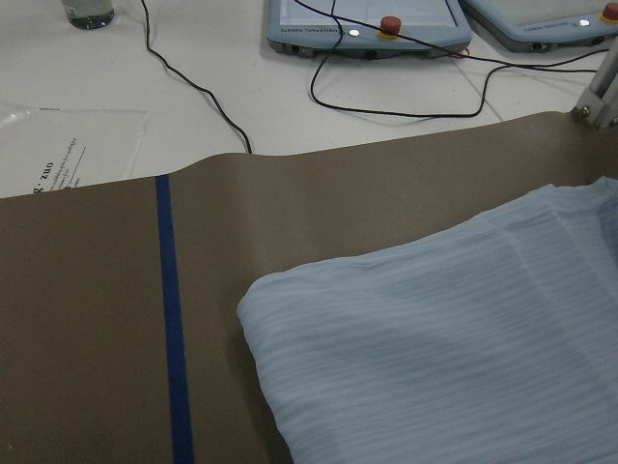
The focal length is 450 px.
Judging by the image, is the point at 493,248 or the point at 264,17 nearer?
the point at 493,248

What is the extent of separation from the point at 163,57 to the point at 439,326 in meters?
0.56

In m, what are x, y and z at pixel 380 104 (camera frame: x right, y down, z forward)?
(0.094, -0.171, 0.593)

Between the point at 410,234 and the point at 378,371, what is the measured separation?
0.11 meters

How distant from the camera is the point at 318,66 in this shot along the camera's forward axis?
2.098 ft

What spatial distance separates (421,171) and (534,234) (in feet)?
0.31

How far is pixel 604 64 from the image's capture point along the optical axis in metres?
0.37

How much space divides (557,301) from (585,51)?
0.59m

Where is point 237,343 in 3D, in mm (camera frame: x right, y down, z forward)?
(-42, 64, 263)

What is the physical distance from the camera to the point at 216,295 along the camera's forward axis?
0.927 feet

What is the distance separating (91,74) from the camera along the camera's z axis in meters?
0.61

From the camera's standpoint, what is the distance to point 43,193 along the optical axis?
33.1 cm

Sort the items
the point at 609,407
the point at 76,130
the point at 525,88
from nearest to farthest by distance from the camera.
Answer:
the point at 609,407
the point at 76,130
the point at 525,88

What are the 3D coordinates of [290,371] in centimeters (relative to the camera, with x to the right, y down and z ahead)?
(-1.1, 7.6, 25.0)

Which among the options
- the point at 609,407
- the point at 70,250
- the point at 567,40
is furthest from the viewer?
the point at 567,40

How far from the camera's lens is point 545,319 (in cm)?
27.8

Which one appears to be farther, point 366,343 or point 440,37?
point 440,37

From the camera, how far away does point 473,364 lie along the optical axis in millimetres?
258

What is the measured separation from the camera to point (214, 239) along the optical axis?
30.9 cm

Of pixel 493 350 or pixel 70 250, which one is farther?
pixel 70 250

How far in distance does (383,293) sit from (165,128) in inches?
15.05

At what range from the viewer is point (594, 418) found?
9.49 inches

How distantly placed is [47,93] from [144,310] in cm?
45.6
